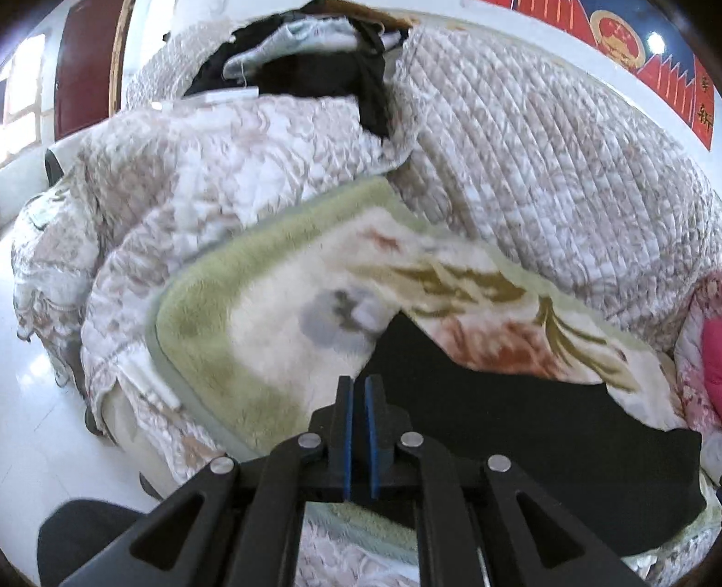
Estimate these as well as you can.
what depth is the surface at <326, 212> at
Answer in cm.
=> 33.3 centimeters
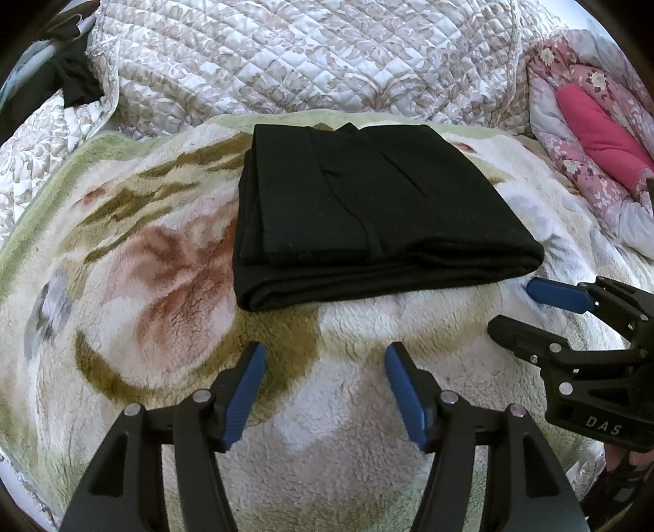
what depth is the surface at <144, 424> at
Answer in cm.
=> 5.5 centimeters
